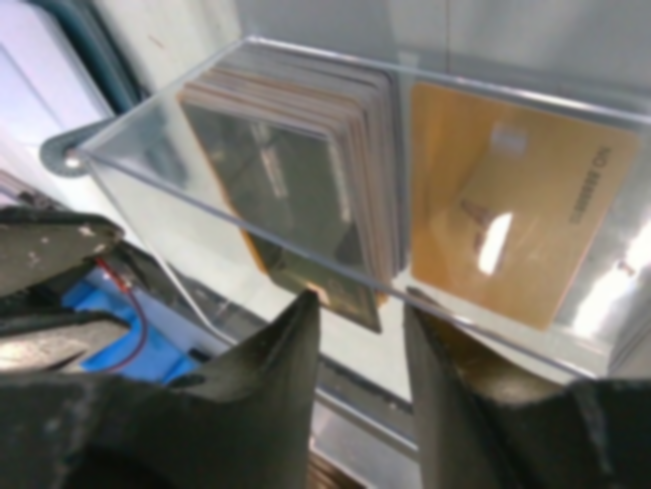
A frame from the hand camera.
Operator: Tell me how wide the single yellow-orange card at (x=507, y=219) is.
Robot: 5.4 centimeters.
